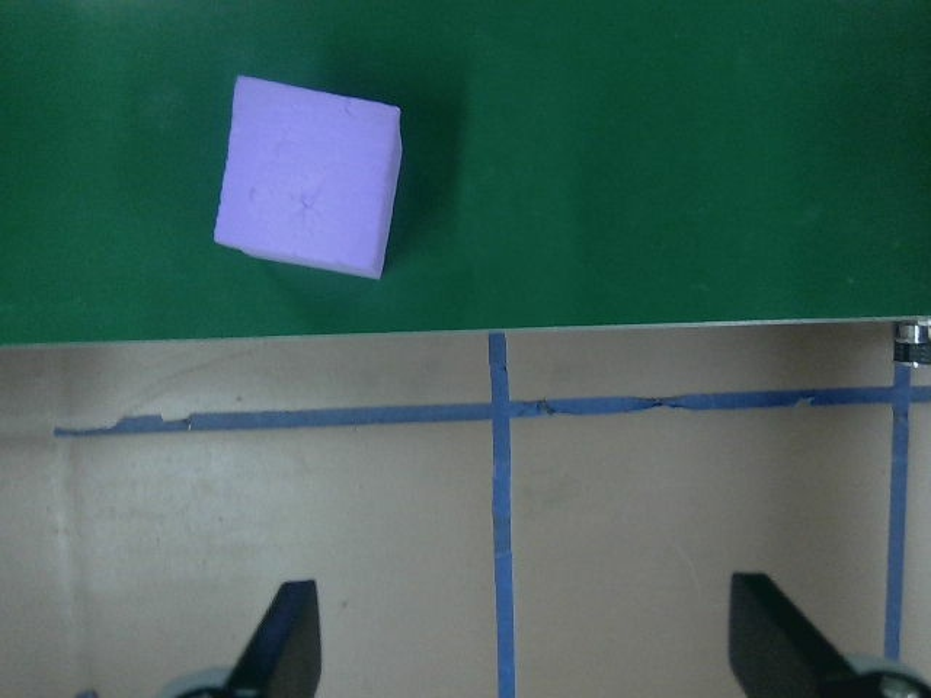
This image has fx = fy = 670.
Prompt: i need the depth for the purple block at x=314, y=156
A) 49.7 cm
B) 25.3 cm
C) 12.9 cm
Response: B

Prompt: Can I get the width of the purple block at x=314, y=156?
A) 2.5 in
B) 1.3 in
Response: A

